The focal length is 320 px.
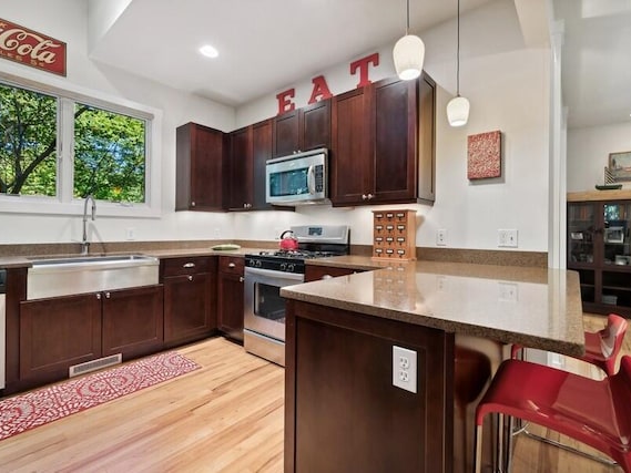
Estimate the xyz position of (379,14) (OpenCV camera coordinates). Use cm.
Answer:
(49, -168, 239)

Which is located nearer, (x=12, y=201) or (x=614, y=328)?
(x=614, y=328)

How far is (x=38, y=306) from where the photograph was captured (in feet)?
7.73

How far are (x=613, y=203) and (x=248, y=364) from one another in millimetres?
4965

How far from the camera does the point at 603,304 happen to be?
13.6 feet

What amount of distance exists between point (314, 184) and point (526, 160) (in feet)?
5.24

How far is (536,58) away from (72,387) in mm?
3956

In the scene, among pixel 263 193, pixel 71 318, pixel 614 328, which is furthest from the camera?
pixel 263 193

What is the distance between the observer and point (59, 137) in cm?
303

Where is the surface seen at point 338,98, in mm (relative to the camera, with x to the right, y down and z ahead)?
(207, -1202, 2750)

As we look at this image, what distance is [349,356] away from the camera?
1099 mm

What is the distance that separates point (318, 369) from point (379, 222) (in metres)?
1.62

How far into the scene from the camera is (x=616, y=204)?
13.3 feet

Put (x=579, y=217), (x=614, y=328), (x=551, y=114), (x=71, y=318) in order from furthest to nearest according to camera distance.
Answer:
(x=579, y=217) > (x=71, y=318) > (x=551, y=114) > (x=614, y=328)

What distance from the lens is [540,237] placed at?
202cm

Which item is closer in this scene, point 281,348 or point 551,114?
point 551,114

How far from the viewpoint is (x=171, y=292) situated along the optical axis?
308 cm

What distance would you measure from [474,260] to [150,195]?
3306 millimetres

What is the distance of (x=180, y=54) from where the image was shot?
301cm

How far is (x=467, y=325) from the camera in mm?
797

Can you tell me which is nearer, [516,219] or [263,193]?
[516,219]

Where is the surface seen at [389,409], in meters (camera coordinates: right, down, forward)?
(0.24, 0.55, 0.99)

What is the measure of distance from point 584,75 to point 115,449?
502 cm
